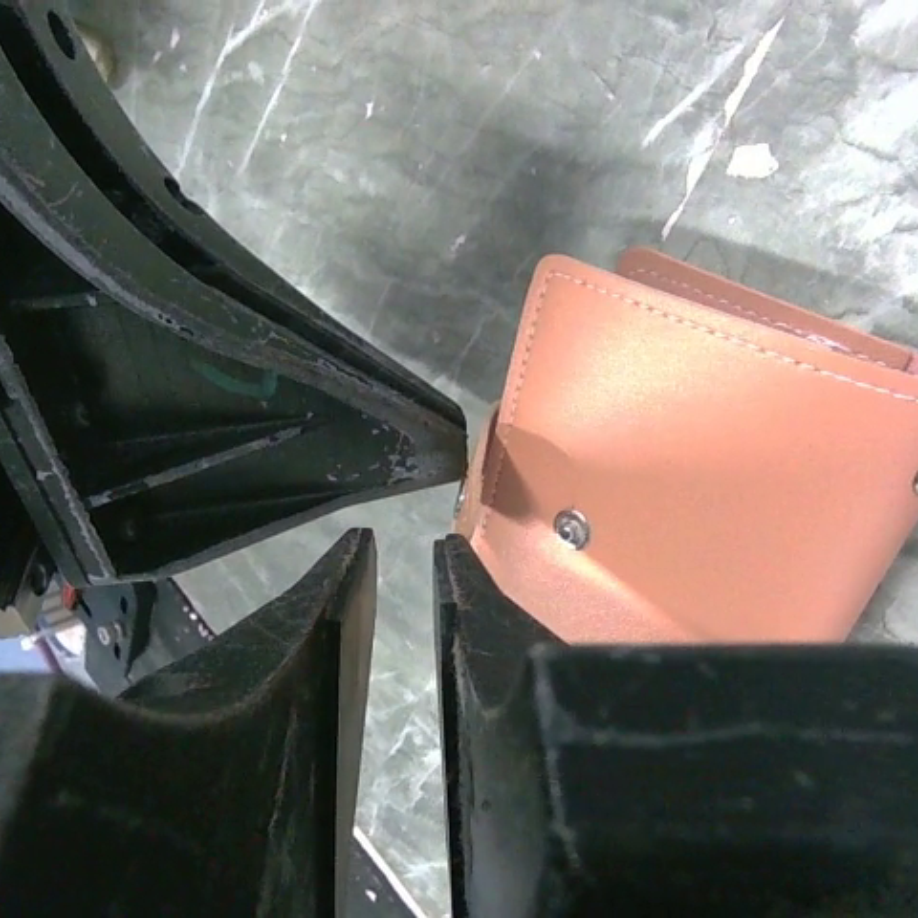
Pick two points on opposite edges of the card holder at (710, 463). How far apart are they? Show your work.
Physical span: about 7.9 cm
Edge pixels: (500, 403), (896, 555)
Apparent span = sqrt((896 - 500)^2 + (555 - 403)^2) = 424 px
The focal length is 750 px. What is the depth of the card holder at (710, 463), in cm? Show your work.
Depth = focal length * physical span / apparent span = 750 * 7.9 / 424 = 14.0 cm
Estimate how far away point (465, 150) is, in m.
0.18
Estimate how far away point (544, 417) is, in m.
0.16
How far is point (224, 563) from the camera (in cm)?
30.7
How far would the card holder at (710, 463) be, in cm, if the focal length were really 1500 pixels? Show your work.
Depth = focal length * physical span / apparent span = 1500 * 7.9 / 424 = 27.9 cm
